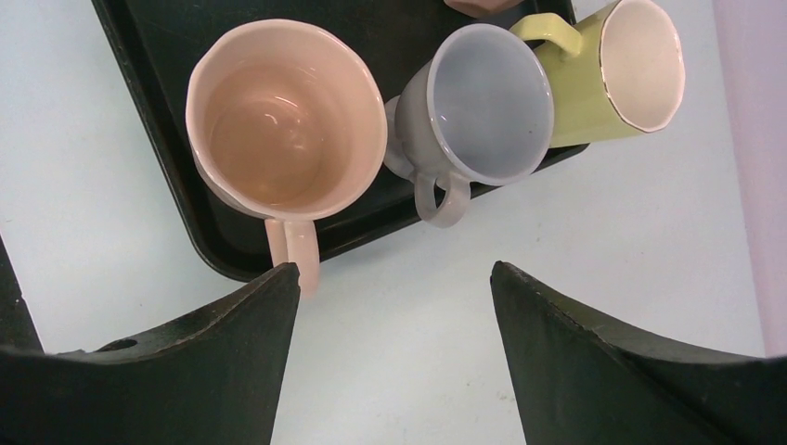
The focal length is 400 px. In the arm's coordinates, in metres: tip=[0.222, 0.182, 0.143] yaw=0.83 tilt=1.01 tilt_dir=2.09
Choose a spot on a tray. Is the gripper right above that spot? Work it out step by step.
Tray: at (162, 32)
Going straight down, the gripper lands at: (320, 260)
Offset right in the image: about -0.090 m
Offset up in the image: about 0.130 m
Image right, in the arm's axes = (cos(yaw), sin(yaw)) = (cos(0.83), sin(0.83)) = (0.675, 0.738)
Image up, in the arm's axes = (-sin(yaw), cos(yaw)) = (-0.738, 0.675)
Move = offset right * image right + offset up * image up = -0.090 * (0.675, 0.738) + 0.130 * (-0.738, 0.675) = (-0.157, 0.021) m
Goal = tip + move = (0.222, 0.182) + (-0.157, 0.021) = (0.065, 0.203) m
Distance to move = sqrt((-0.157)^2 + 0.021^2) = 0.158 m
Lined up (within 0.02 m)? 0.158 >= 0.02, so no
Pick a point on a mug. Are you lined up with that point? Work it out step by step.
Mug: at (288, 130)
Going straight down, the gripper lands at: (320, 260)
Offset right in the image: about -0.018 m
Offset up in the image: about 0.083 m
Image right, in the arm's axes = (cos(yaw), sin(yaw)) = (cos(0.83), sin(0.83)) = (0.675, 0.738)
Image up, in the arm's axes = (-sin(yaw), cos(yaw)) = (-0.738, 0.675)
Move = offset right * image right + offset up * image up = -0.018 * (0.675, 0.738) + 0.083 * (-0.738, 0.675) = (-0.073, 0.043) m
Goal = tip + move = (0.222, 0.182) + (-0.073, 0.043) = (0.149, 0.225) m
Distance to move = sqrt((-0.073)^2 + 0.043^2) = 0.085 m
Lined up (within 0.02 m)? 0.085 >= 0.02, so no
